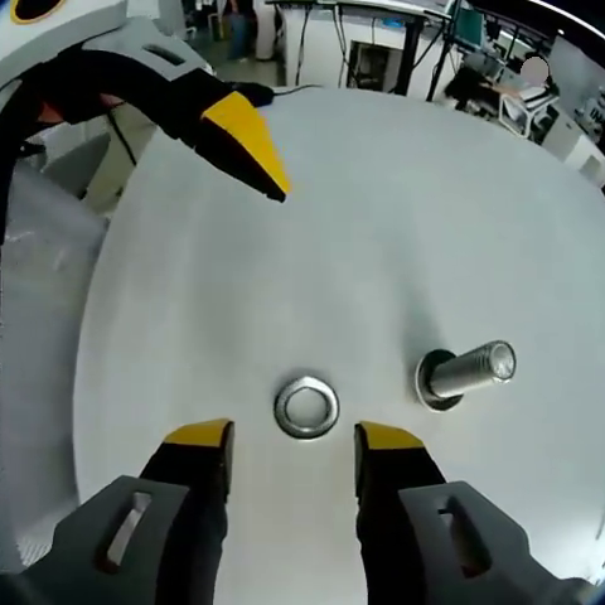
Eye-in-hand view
width across the steel washer: 0.034 metres.
farther item, the steel washer vs the upright bolt: The steel washer.
camera range to the white table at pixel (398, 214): 0.181 metres.
